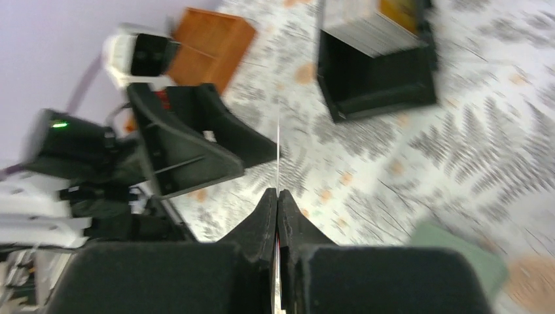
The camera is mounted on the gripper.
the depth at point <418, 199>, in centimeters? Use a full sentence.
Point <418, 199> is at a depth of 29.8 cm.
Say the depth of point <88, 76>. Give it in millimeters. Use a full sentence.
The estimated depth of point <88, 76> from the camera is 626 mm.
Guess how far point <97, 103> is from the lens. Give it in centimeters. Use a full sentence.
In camera coordinates, point <97, 103> has a depth of 65.9 cm.
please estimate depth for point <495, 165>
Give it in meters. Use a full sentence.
Point <495, 165> is at a depth of 0.266 m.
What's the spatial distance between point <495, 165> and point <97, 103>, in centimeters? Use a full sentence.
distance from point <495, 165> to point <97, 103> is roughly 75.9 cm
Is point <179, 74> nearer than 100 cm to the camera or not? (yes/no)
Yes.
